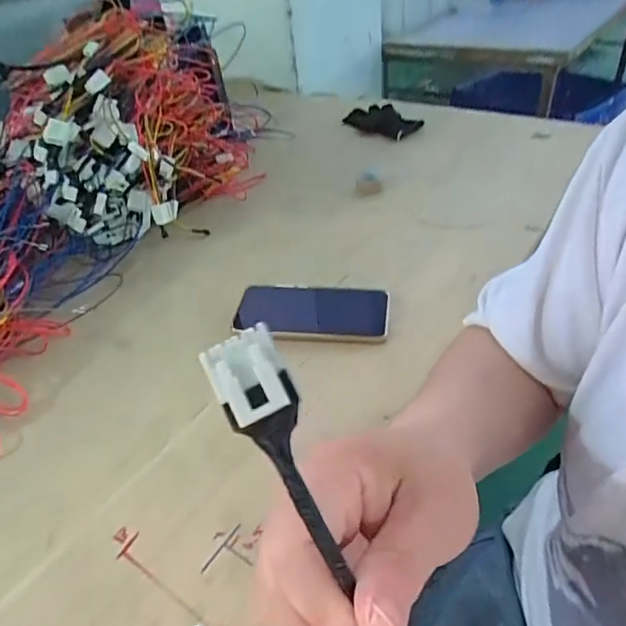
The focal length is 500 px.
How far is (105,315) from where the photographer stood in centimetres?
57.2

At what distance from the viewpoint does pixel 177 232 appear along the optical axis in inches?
27.10

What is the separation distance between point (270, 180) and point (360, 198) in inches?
6.51

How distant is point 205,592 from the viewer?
13.23 inches

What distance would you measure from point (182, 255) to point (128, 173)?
12.5 centimetres

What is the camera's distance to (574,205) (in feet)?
0.865

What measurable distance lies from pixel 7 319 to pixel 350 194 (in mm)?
474

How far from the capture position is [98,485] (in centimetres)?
40.3

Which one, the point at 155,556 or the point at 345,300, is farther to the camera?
the point at 345,300

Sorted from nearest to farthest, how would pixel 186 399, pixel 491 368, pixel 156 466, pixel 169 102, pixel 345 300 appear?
pixel 491 368 < pixel 156 466 < pixel 186 399 < pixel 345 300 < pixel 169 102

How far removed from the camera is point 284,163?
2.846ft

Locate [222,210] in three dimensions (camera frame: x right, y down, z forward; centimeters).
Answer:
(-13.5, -15.4, 75.1)

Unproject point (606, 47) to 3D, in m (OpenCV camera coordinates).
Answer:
(1.167, -1.053, 1.992)

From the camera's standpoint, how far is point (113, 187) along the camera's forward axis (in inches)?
25.48

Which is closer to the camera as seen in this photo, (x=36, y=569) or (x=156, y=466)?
(x=36, y=569)

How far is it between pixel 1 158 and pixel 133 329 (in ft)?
1.146

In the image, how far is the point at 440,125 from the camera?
927mm

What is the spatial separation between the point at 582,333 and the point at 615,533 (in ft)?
0.324

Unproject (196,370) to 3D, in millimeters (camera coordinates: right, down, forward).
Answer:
(-114, 57, 493)

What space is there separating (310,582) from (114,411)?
366 mm

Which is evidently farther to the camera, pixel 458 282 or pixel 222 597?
pixel 458 282

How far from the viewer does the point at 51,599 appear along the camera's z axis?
342mm

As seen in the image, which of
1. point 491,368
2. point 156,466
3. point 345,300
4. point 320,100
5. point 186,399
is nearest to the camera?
point 491,368
